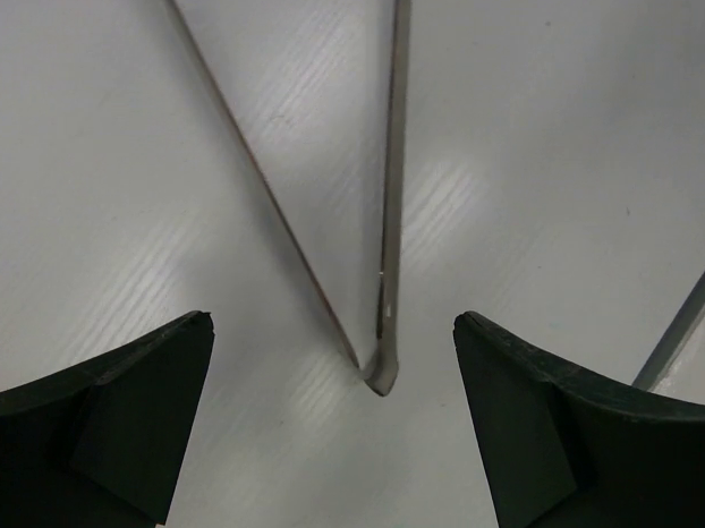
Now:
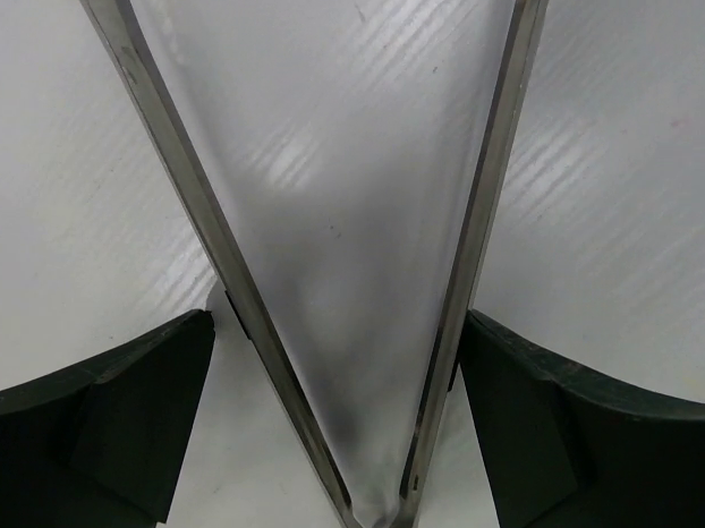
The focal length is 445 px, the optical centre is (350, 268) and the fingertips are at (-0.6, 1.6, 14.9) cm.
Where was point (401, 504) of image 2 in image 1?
[378, 344]
